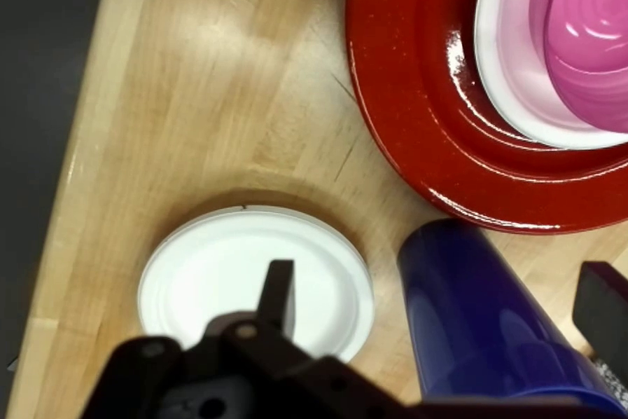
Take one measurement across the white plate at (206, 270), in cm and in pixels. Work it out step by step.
Real span ≈ 14.3 cm
Edge pixels: (145, 269), (372, 289)
Span in the image = sqrt((372 - 145)^2 + (289 - 269)^2) = 228 px
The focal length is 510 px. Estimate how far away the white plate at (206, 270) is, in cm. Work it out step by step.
Depth = focal length * real span / span in the image = 510 * 14.3 / 228 = 32.0 cm
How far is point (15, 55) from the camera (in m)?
1.11
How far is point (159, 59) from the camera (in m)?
0.27
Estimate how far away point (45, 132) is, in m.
1.21
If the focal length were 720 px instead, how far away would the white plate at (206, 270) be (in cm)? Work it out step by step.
Depth = focal length * real span / span in the image = 720 * 14.3 / 228 = 45.2 cm
